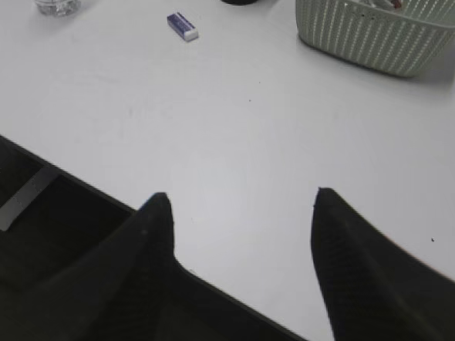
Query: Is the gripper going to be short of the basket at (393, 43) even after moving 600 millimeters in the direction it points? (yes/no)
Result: No
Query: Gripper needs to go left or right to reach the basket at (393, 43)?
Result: Right!
